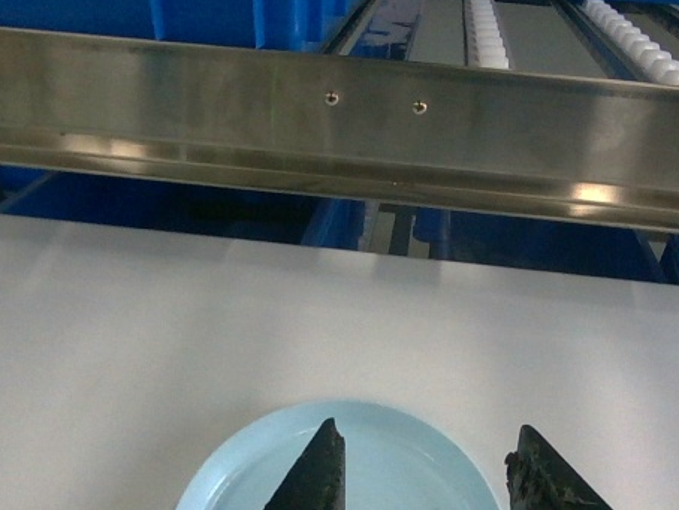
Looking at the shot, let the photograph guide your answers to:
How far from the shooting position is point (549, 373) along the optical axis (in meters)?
0.416

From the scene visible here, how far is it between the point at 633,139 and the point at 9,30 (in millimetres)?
407

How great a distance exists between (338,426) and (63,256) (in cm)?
28.8

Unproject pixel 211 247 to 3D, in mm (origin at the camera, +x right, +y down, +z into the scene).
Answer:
(-109, -6, 518)

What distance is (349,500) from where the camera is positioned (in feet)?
1.107

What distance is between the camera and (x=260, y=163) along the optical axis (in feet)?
1.420

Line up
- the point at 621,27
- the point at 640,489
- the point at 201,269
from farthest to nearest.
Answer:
the point at 621,27, the point at 201,269, the point at 640,489

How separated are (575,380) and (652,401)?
2.15 inches

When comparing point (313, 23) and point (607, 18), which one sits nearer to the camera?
point (313, 23)

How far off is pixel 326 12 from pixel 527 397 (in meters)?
0.309

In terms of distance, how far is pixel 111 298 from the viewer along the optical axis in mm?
471

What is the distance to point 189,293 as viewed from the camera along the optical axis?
1.555 ft

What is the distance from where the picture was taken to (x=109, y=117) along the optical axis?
428mm

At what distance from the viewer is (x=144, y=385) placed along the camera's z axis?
1.335ft

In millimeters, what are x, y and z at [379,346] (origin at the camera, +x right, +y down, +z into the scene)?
(29, 67, 433)

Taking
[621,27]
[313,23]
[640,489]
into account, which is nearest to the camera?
[640,489]

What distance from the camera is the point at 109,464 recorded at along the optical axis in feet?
1.183

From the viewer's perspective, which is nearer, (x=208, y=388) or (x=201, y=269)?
(x=208, y=388)

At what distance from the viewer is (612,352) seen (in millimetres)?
431

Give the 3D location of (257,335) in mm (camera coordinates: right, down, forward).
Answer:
(-60, 60, 441)

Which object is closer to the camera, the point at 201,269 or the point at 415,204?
the point at 415,204

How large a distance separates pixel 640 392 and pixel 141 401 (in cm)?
34.6

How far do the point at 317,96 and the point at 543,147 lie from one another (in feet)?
0.496
